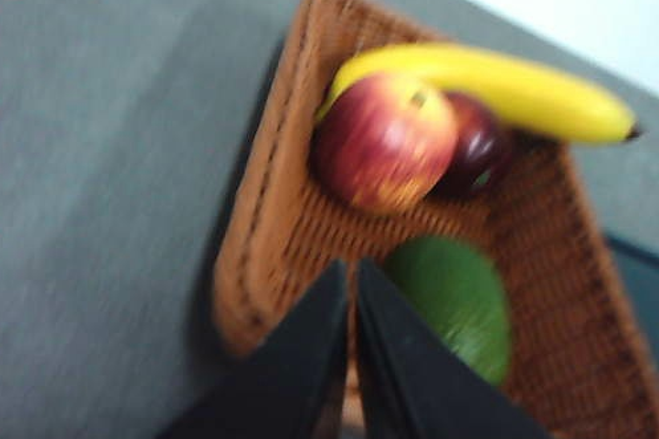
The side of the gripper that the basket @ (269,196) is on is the left.
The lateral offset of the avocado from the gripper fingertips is 1.6 in to the right.
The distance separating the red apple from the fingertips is 6.8 in.
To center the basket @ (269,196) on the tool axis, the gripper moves 1.3 in to the left and 1.3 in down.
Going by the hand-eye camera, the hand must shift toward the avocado down.
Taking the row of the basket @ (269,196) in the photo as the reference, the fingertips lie below it.
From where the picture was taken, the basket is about 9.0 in away.
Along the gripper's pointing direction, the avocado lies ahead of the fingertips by 3.8 in.
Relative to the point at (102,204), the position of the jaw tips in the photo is lower.
